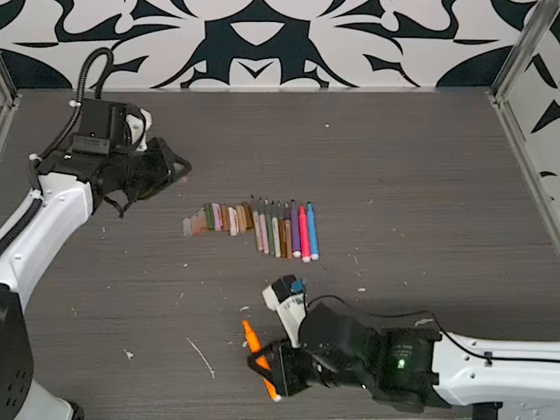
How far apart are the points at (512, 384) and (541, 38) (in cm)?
86.7
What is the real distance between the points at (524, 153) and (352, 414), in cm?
72.8
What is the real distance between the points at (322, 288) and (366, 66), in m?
0.55
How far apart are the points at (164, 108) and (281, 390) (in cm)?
74.2
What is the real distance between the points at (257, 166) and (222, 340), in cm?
36.8
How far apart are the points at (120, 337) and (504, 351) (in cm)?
59.0
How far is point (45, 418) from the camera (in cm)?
60.5
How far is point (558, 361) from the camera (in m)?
0.49
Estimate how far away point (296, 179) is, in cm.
107.4
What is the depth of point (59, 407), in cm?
63.2
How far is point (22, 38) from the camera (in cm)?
114.6
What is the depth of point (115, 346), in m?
0.86
